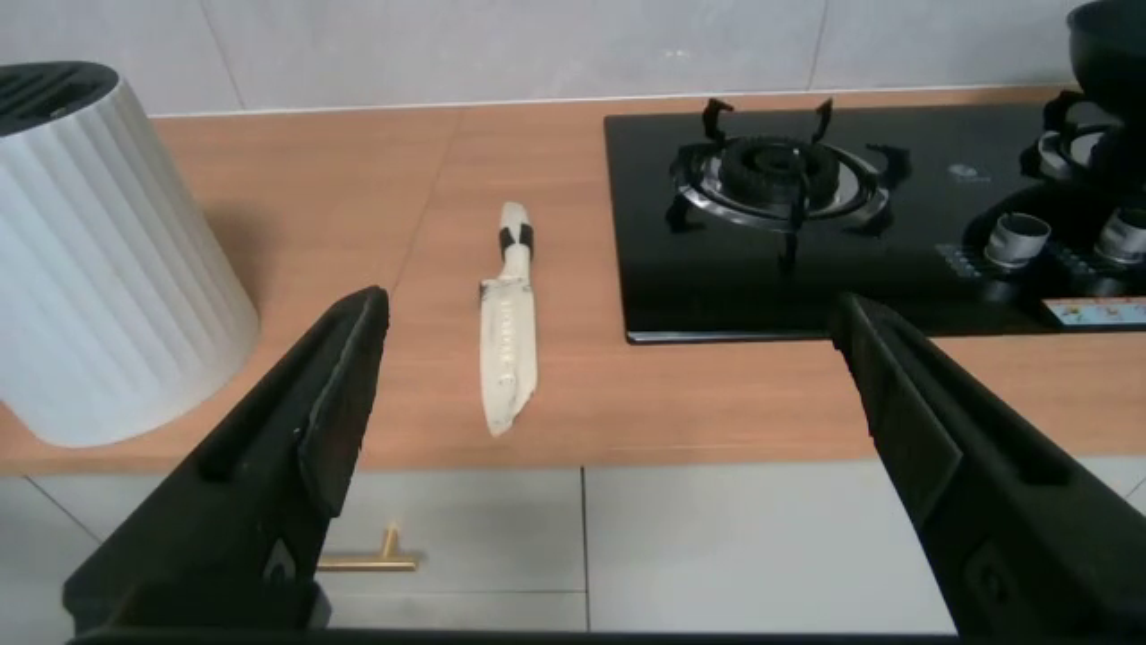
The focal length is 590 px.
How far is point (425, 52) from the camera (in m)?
0.784
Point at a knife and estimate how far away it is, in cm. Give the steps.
Pixel: (507, 292)
Edge pixels: (482, 319), (534, 319)
Size in the image = 534 - 482 = 52 px
Physical size ≈ 3.9 cm
Distance from the camera = focal length · physical size / size in the image = 590 · 3.9 / 52 = 44.2 cm
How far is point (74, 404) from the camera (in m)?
0.368
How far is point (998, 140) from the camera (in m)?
0.649
